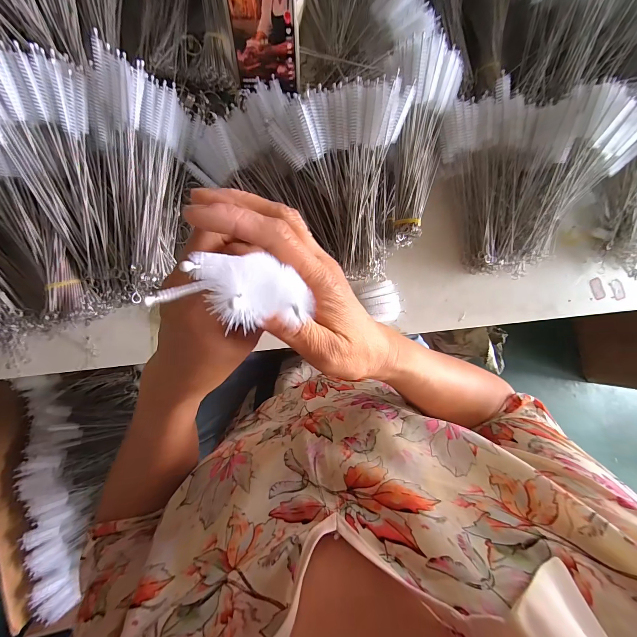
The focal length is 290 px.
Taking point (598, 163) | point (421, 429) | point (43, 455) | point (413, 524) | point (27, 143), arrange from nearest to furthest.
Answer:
1. point (413, 524)
2. point (421, 429)
3. point (27, 143)
4. point (598, 163)
5. point (43, 455)

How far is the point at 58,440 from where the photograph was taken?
0.616 metres

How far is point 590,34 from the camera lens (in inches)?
15.06

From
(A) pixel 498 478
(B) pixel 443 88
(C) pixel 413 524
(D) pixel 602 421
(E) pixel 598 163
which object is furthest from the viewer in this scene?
(D) pixel 602 421

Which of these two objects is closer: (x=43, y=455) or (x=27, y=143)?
(x=27, y=143)

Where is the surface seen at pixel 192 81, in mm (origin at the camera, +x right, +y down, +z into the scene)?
(-153, -288, 349)

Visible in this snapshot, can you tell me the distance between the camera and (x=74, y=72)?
0.267m

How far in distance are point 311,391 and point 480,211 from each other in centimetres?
33.5

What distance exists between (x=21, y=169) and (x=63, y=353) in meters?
0.197

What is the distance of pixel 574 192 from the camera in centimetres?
37.6

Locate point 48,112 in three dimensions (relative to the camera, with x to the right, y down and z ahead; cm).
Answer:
(-25.1, -19.1, 26.7)

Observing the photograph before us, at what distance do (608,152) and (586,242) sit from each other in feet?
0.517

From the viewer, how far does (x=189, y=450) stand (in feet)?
0.845

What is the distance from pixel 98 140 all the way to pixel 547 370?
168.6 cm

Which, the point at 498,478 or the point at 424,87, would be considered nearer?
the point at 498,478

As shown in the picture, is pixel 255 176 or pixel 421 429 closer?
pixel 421 429

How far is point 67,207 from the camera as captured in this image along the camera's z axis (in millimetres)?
294

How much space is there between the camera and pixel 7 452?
1.935 ft

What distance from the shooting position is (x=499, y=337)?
0.995m

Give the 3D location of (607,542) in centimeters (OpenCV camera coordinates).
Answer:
(15.4, 11.9, 15.3)

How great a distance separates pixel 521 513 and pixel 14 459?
88.9cm

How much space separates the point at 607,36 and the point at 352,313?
1.885ft

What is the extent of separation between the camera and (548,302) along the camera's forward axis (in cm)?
46.0
